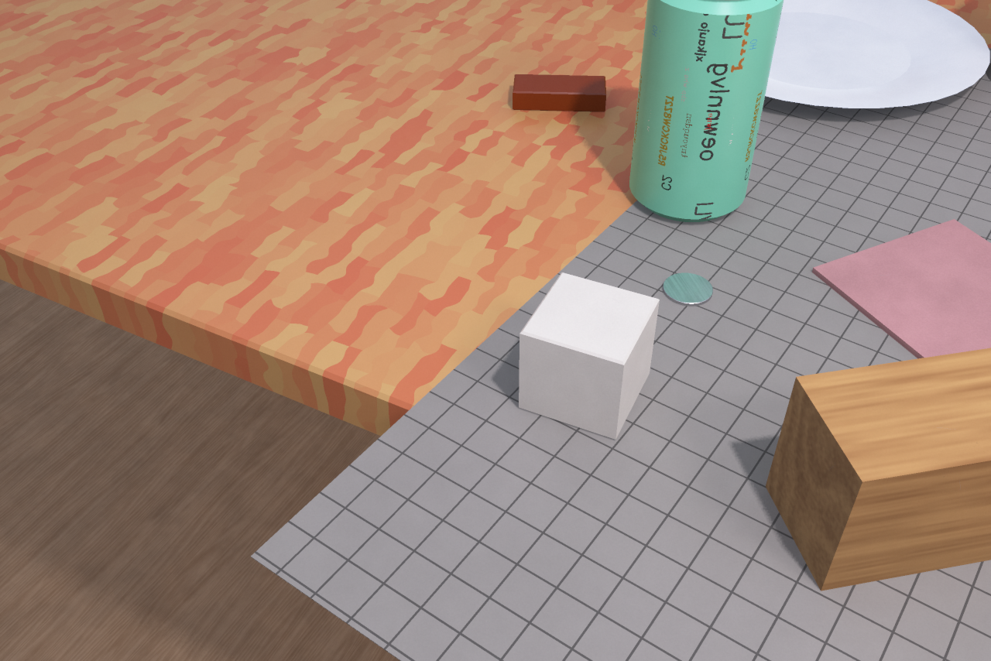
The nearer to the camera, of the coin located at x=687, y=289 and point x=664, y=420, is point x=664, y=420.
Seen from the camera, the plate located at x=872, y=53 lies at a depth of 66.7 centimetres.
The distance from the camera to the cube located at x=587, y=354 is 37.2 centimetres.
The tile located at x=922, y=289 has a depth from the camera of 46.7 centimetres.
The camera is separated from point x=726, y=1 by 43.5 centimetres.
In this image, the depth of point x=313, y=332 is roughly 45.1 centimetres.
